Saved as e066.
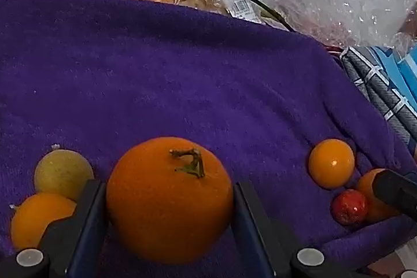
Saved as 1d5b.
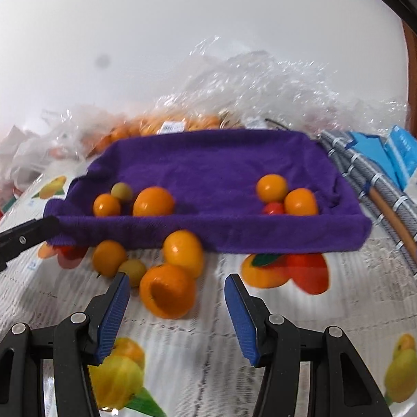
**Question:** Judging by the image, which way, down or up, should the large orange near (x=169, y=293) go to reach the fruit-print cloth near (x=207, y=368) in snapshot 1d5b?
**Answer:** down

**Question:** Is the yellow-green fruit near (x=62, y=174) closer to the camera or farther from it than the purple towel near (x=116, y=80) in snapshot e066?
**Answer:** closer

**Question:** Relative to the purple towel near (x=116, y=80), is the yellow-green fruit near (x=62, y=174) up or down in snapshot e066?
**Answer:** down

